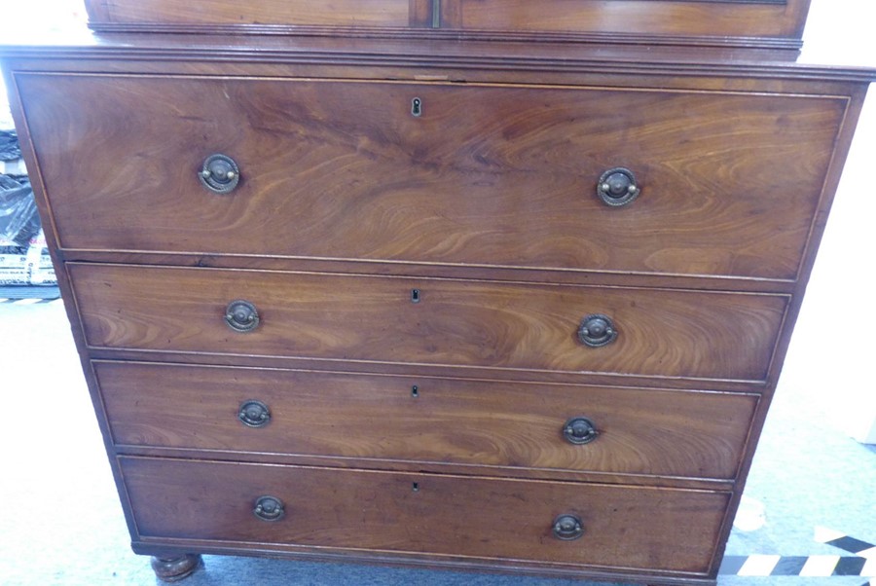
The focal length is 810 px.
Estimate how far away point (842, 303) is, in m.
1.97
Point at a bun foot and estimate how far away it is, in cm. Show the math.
Position in the image: (176, 567)
Edge pixels: (153, 569), (202, 562)
Apparent span = √((202 - 153)² + (569 - 562)²) = 49 px
Physical span ≈ 9.4 cm
Distance = focal length × physical span / apparent span = 810 × 9.4 / 49 = 155.4 cm
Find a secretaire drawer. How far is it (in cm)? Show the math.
Position in the image: (436, 173)
Edge pixels: (39, 156), (821, 185)
Apparent span = √((821 - 39)² + (185 - 156)²) = 783 px
Physical span ≈ 109.4 cm
Distance = focal length × physical span / apparent span = 810 × 109.4 / 783 = 113.2 cm
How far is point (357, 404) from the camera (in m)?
1.30
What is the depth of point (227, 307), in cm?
122.9
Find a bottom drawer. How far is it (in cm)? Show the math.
Position in the image: (426, 516)
Edge pixels: (129, 496), (718, 531)
Apparent span = √((718 - 129)² + (531 - 496)²) = 590 px
Physical span ≈ 101.5 cm
Distance = focal length × physical span / apparent span = 810 × 101.5 / 590 = 139.3 cm
